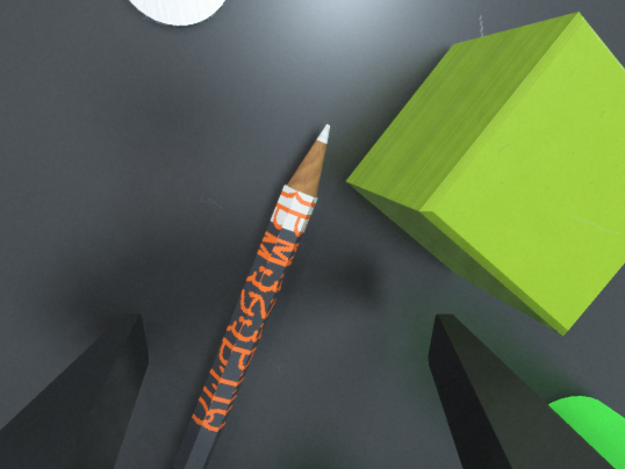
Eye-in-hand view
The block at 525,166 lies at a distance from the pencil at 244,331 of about 2.9 in.
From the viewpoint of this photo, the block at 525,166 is 3.5 in away.
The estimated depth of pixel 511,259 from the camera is 3.7 in.
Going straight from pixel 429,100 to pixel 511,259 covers 1.7 in.
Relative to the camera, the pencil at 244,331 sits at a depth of 4.8 in.
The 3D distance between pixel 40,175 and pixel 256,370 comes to 2.9 in.
